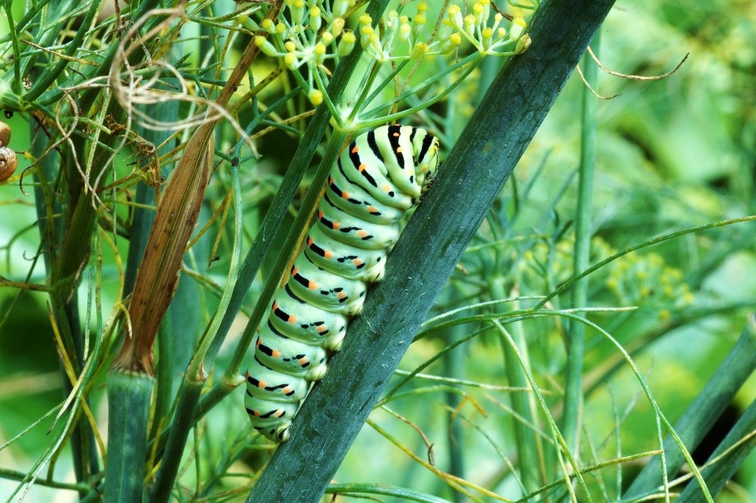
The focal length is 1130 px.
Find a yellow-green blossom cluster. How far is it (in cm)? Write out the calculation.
Location: (613, 275)
Opposite edges: (524, 256), (692, 295)
Span in the image = √((692 - 524)² + (295 - 256)²) = 172 px
Actual span ≈ 3.5 cm
Depth = focal length × actual span / span in the image = 1130 × 3.5 / 172 = 23.0 cm
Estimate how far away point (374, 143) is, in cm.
14.7
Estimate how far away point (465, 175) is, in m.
0.12
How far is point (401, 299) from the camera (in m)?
0.13
